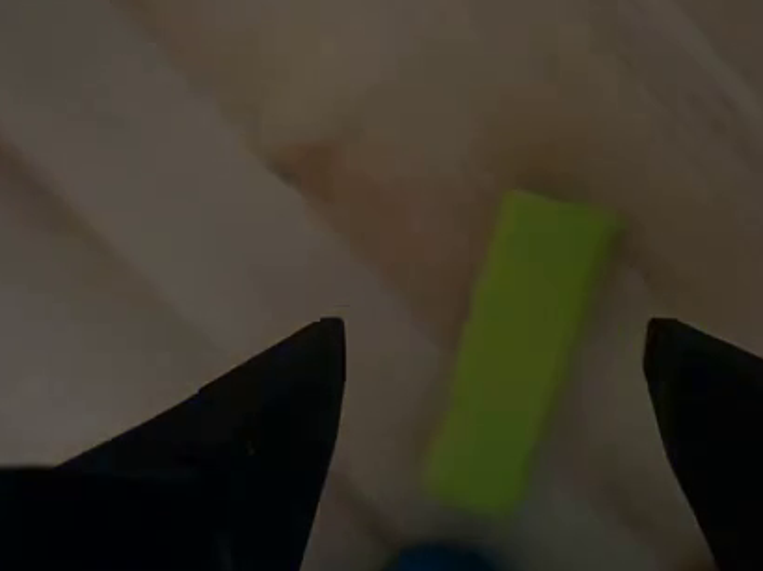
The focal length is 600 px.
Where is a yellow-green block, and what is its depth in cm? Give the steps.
Pixel: (523, 352)
Edges: (464, 511), (567, 202)
Apparent size = √((567 - 464)² + (511 - 202)²) = 326 px
Physical size ≈ 8.7 cm
Distance from the camera = focal length × physical size / apparent size = 600 × 8.7 / 326 = 16.0 cm
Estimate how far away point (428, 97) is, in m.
0.154
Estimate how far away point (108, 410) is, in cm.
17.6
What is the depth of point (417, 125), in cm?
15.5
